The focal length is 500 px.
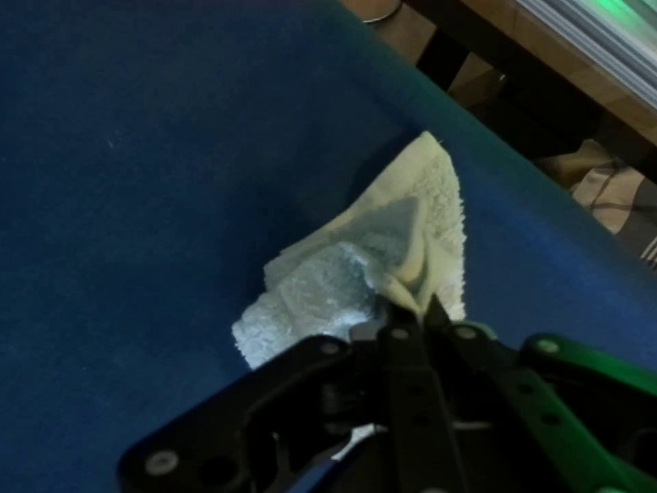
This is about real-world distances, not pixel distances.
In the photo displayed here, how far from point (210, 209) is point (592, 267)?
0.183 m

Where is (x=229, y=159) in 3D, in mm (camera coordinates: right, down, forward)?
(-41, -36, 205)

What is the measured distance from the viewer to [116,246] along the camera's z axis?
0.196 m

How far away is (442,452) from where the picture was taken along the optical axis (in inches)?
3.09

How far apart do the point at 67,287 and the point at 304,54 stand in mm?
134

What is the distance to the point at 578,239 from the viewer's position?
0.244m

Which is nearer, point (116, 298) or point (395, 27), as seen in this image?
point (116, 298)

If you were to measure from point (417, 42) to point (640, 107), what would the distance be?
2.466 feet

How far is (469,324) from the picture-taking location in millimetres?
133

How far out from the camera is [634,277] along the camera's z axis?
0.253 metres

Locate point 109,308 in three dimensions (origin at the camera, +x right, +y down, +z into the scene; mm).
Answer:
(-87, 25, 196)

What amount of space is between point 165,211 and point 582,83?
0.314 m

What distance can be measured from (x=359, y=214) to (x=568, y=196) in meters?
0.110

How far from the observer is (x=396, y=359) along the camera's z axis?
11.5 centimetres

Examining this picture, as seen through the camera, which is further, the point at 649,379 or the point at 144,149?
the point at 144,149

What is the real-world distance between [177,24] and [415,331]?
153mm

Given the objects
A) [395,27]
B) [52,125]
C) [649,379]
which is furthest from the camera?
[395,27]

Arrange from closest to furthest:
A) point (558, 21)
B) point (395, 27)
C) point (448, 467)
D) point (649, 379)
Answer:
point (448, 467) → point (649, 379) → point (558, 21) → point (395, 27)

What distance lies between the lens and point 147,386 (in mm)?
201

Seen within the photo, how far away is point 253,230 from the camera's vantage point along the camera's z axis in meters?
0.209

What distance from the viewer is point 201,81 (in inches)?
7.91

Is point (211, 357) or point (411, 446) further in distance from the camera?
point (211, 357)

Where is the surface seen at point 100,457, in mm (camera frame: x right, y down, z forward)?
(-91, 84, 198)
